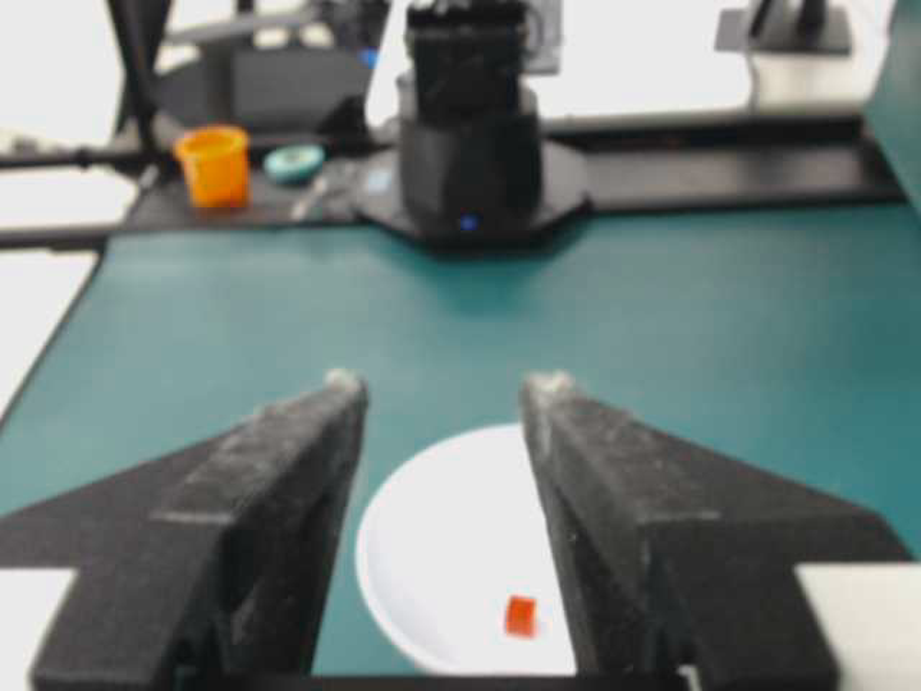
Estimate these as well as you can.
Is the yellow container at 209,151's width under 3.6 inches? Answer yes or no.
yes

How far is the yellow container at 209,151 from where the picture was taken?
0.848 metres

